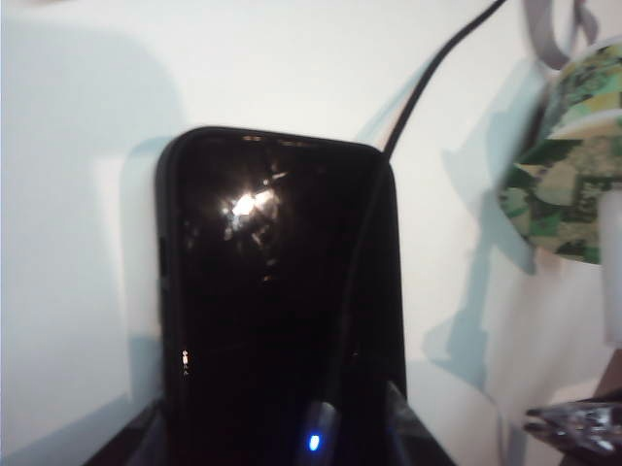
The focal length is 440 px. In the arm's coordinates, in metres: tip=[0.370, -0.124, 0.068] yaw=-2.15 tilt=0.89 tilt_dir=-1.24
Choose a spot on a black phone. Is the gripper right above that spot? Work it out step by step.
Black phone: pixel (262, 209)
Where the gripper would land: (232, 393)
Error right in the image ≈ 0.004 m
Error up in the image ≈ 0.047 m
Image right, in the arm's axes = (cos(yaw), sin(yaw)) = (cos(-2.15), sin(-2.15)) = (-0.547, -0.837)
Image up, in the arm's axes = (-sin(yaw), cos(yaw)) = (0.837, -0.547)
Move = error right × image right + error up × image up = 0.004 × (-0.547, -0.837) + 0.047 × (0.837, -0.547) = (0.037, -0.029) m
Goal = tip + move = (0.370, -0.124) + (0.037, -0.029) = (0.407, -0.153) m
Distance to move = √(0.037² + (-0.029)²) = 0.047 m
Lined up (within 0.02 m)? 0.047 ≥ 0.02, so no
